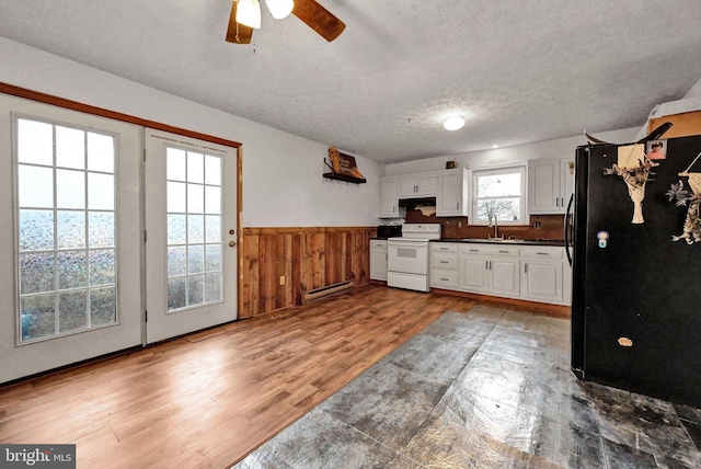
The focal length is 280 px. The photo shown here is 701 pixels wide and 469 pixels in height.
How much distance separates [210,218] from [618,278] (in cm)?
364

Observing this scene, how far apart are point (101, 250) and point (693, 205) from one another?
4.30 meters

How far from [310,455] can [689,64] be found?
377cm

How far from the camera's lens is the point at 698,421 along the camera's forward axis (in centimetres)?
164

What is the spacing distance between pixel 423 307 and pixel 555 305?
1760 millimetres

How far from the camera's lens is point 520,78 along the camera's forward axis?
2432 mm

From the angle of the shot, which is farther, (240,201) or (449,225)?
(449,225)

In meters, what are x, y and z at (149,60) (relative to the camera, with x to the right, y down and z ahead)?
(-1.56, -1.35, 2.20)

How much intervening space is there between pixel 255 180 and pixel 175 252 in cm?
124

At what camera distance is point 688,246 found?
1.80m

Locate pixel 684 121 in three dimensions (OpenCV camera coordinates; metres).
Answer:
(2.66, -0.90, 2.26)

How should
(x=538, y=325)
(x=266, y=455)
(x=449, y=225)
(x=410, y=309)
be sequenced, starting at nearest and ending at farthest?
1. (x=266, y=455)
2. (x=538, y=325)
3. (x=410, y=309)
4. (x=449, y=225)

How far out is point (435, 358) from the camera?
239 centimetres

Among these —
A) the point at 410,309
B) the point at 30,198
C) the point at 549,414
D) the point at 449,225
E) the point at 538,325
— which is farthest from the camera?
the point at 449,225

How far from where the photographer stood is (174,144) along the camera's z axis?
2.83m

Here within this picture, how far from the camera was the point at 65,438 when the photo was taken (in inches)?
58.8

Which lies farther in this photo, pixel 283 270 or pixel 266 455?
pixel 283 270

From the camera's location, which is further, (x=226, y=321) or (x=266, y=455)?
(x=226, y=321)

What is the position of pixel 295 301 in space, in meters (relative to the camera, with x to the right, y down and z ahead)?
(-0.79, 0.96, 4.05)

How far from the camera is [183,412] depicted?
1716 mm

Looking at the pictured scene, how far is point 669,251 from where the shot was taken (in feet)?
6.04

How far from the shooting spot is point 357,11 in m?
1.67

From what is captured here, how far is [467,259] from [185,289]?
3847mm
